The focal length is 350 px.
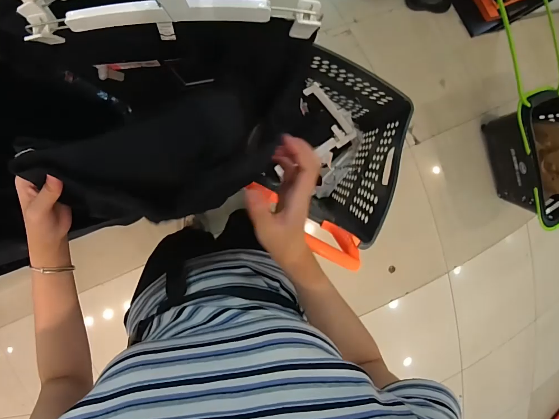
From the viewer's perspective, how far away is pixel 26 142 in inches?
9.33

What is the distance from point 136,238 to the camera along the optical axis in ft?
4.760

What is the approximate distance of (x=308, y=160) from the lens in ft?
1.156

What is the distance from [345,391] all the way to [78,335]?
0.327 metres

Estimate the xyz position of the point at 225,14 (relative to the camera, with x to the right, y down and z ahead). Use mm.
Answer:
(-38, -179, 278)

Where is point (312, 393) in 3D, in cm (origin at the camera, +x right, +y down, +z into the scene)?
(3.0, 13.0, 22.4)

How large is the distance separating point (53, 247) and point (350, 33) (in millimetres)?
1525

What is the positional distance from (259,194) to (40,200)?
21.0 centimetres

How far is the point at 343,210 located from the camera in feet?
3.705

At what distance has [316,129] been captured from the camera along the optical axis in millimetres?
1218

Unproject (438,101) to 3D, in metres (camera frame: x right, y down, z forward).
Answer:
(0.780, -0.505, 1.460)

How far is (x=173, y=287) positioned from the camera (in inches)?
17.56

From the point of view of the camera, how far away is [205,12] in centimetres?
27.4

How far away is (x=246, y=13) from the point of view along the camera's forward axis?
0.918ft

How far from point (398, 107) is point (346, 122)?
28.0 centimetres

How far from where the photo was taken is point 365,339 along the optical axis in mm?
417
